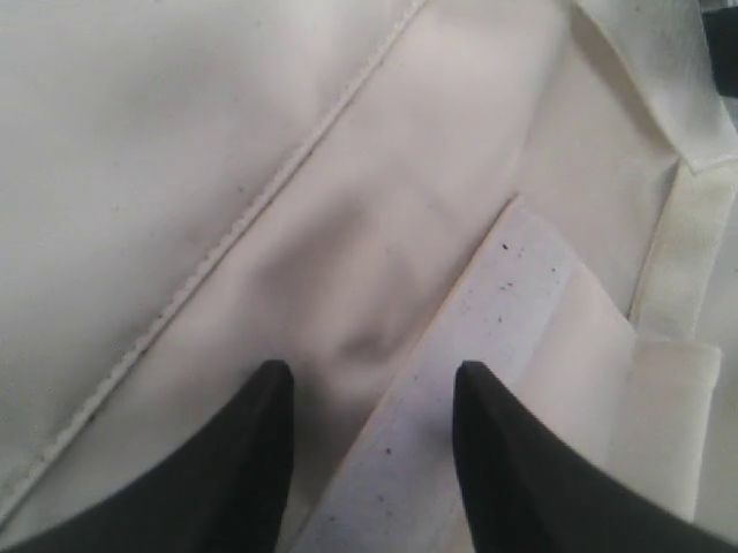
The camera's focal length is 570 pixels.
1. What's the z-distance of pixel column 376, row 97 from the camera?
It's roughly 135 mm from the lens.
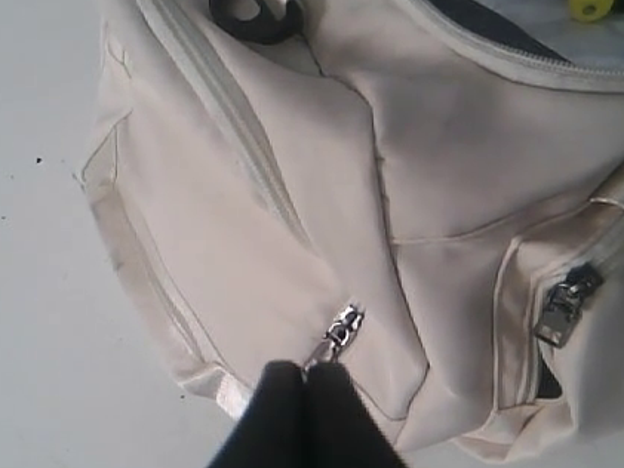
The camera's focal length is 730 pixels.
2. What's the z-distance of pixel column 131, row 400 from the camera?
It's roughly 408 mm from the lens.
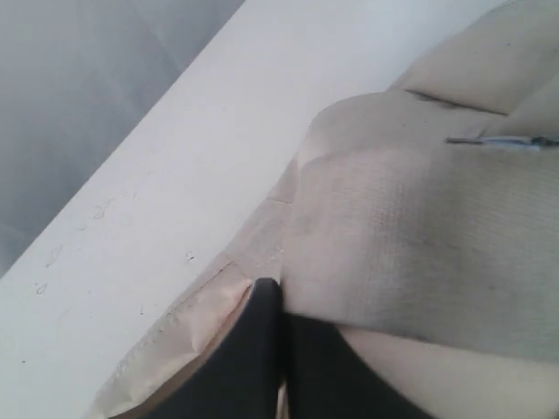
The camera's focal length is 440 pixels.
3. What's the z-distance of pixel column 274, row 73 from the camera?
It's roughly 429 mm from the lens.
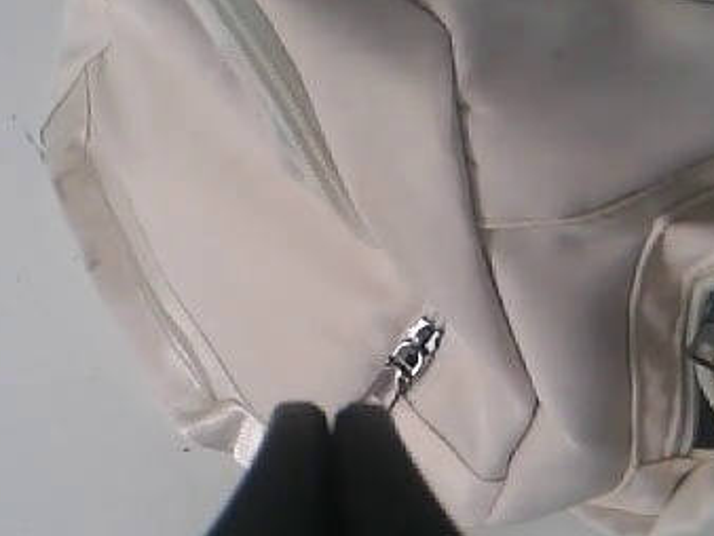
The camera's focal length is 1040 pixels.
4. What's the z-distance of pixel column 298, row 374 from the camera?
It's roughly 349 mm from the lens.
